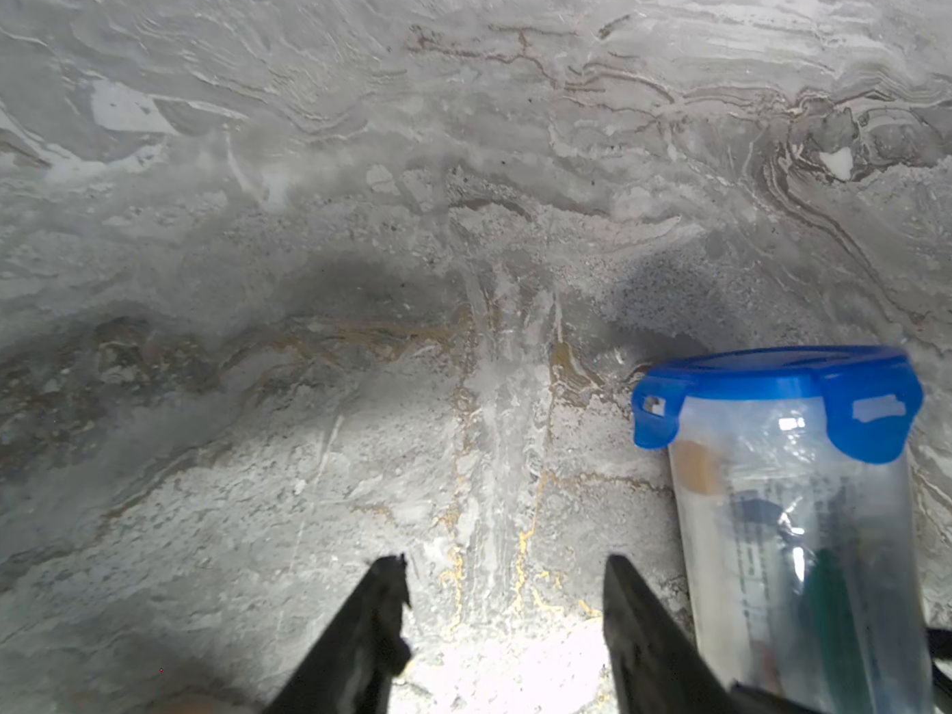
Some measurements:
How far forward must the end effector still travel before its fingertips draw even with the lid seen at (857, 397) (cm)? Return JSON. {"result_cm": 5.3}
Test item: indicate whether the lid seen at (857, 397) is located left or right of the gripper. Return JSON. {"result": "right"}
